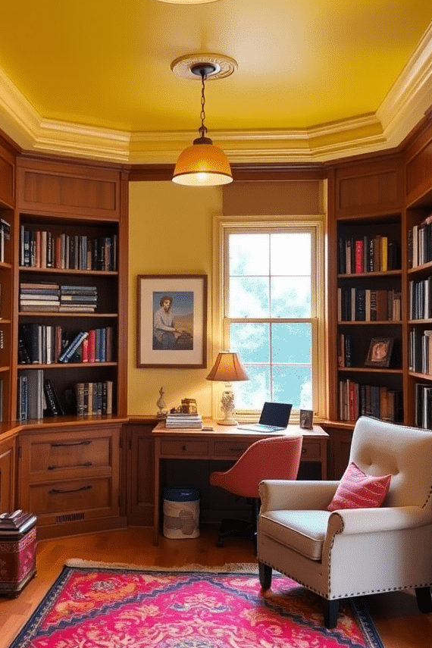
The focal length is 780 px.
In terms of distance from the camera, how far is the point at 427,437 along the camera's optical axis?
4342mm

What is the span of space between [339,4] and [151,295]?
308cm

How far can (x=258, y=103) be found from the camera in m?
5.32

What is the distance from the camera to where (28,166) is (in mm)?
5724

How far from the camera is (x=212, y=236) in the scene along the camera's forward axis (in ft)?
20.6

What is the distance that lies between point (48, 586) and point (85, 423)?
1.39m

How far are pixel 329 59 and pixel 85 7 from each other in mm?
1512

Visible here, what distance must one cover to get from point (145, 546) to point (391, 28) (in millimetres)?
3771

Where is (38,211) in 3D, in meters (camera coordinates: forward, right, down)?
(5.77, -1.35, -0.85)

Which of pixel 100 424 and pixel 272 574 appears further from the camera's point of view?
pixel 100 424

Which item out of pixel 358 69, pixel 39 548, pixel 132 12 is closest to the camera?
pixel 132 12

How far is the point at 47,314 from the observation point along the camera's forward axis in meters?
5.85

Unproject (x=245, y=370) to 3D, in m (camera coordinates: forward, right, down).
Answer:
(6.28, 0.24, 0.37)

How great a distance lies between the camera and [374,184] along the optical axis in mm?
5899

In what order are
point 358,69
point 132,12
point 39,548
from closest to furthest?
point 132,12 → point 358,69 → point 39,548

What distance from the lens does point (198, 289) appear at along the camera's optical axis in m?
6.26

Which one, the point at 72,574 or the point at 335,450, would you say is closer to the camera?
the point at 72,574

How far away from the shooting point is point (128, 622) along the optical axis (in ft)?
13.6

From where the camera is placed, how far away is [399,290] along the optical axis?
19.6 ft

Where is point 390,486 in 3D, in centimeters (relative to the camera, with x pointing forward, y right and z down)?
(444, 97, 90)

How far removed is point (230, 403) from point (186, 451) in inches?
23.7

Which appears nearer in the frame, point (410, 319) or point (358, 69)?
point (358, 69)

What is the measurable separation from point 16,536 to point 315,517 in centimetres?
172
